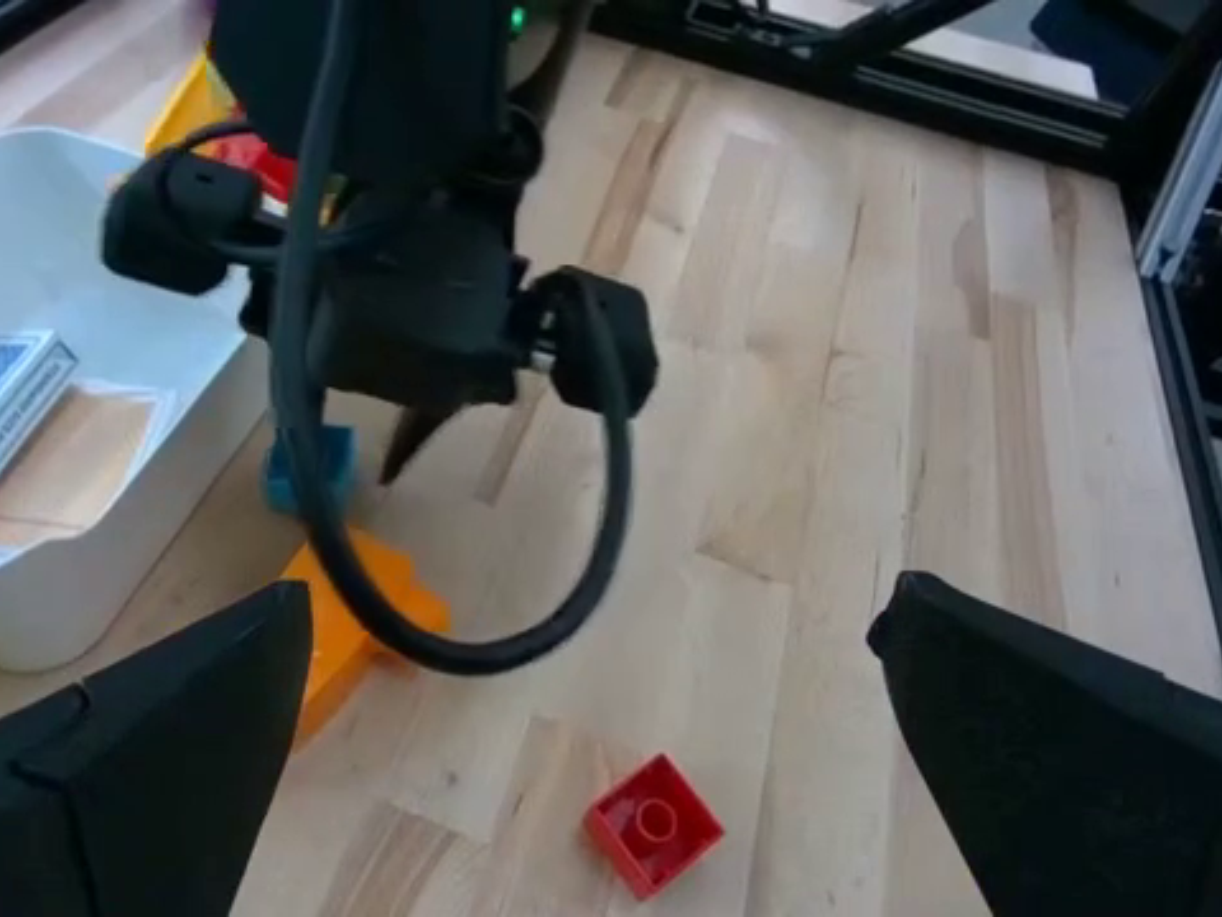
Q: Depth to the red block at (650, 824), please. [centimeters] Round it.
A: 27 cm.
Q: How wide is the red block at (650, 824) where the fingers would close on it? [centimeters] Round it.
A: 4 cm.
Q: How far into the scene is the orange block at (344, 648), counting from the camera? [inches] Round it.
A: 11 in.
